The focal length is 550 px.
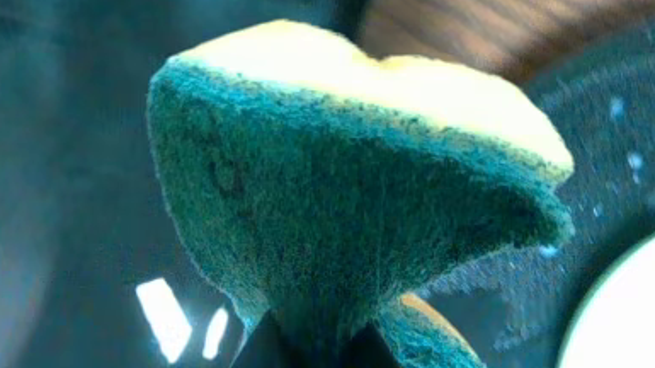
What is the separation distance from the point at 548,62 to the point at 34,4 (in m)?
0.238

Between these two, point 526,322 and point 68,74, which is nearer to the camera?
point 68,74

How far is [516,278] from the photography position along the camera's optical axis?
26.9 cm

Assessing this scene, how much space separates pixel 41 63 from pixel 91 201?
0.218ft

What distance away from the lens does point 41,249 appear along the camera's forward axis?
0.256 m

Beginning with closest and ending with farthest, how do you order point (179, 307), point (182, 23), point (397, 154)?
point (397, 154)
point (182, 23)
point (179, 307)

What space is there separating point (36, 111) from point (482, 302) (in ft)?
0.741

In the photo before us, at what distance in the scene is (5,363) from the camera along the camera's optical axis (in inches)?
10.37

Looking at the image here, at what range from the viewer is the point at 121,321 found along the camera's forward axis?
0.264 metres

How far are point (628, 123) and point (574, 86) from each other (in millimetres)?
33

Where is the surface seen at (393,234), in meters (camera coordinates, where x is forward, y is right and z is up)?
(0.080, 0.009, -0.007)

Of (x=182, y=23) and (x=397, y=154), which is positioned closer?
(x=397, y=154)

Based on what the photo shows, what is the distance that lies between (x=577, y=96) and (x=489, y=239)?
0.667 ft

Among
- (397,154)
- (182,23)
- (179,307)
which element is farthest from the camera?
(179,307)

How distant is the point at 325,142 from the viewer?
0.250 feet

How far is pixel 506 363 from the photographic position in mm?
275

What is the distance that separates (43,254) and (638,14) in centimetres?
30.2

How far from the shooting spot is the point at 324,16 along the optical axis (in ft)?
0.813

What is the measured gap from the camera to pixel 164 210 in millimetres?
257

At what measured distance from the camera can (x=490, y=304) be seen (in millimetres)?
270

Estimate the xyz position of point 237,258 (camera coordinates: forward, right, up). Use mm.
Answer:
(88, -14, -12)

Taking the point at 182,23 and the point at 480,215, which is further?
the point at 182,23

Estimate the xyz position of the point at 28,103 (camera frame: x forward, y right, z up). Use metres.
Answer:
(0.245, -0.136, 0.037)
